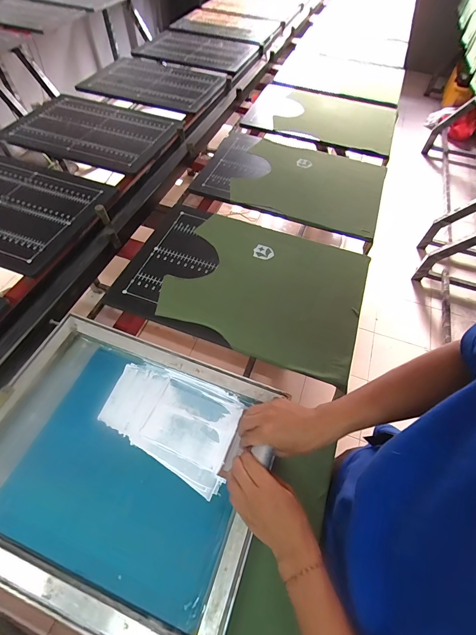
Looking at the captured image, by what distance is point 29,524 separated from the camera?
47.8 cm

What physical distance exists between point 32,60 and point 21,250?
5.912 ft

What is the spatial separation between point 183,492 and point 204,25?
7.793 feet

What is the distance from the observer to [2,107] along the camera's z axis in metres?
1.858

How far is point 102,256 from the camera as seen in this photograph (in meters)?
0.757

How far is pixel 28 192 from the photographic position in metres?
0.909

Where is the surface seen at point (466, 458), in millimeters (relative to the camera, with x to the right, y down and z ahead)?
(212, 131, 277)

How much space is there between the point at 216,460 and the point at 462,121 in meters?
2.666

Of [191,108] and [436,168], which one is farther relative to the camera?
[436,168]

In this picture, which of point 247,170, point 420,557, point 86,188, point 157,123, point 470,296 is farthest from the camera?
point 470,296

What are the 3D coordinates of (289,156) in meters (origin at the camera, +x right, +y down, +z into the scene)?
(0.190, -0.598, 1.104)

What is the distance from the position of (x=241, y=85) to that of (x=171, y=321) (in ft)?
5.166

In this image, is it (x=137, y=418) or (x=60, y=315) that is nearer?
(x=137, y=418)

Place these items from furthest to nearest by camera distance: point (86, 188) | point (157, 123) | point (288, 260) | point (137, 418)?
point (157, 123) → point (86, 188) → point (288, 260) → point (137, 418)

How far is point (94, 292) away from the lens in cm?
163.7

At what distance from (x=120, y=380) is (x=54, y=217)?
0.559 meters

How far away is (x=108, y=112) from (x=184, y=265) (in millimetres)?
862

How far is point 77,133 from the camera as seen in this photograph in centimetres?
111.0

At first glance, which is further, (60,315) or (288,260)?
(288,260)

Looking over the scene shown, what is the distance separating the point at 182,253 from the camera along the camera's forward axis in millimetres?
790

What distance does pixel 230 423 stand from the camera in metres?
0.573

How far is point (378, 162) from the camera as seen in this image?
105.6 centimetres

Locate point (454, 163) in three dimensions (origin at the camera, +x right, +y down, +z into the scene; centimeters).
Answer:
(162.3, -115.4, 223.8)
